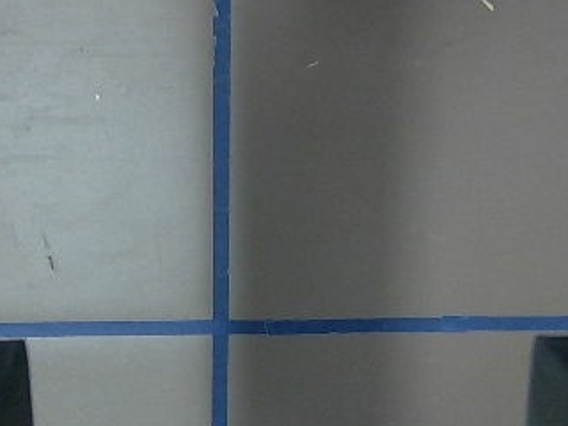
Operator: What is the Euclidean distance between the spot at pixel (x=41, y=196) and the spot at pixel (x=112, y=336) (centimetres)?
Robot: Approximately 10.0 cm
Operator: What distance separates the spot at pixel (x=41, y=196) from the camera (centimetres)?
Robot: Approximately 47.9 cm
Operator: At what distance from the camera does the spot at pixel (x=112, y=336) appear (centimetres)?
Robot: Approximately 51.5 cm
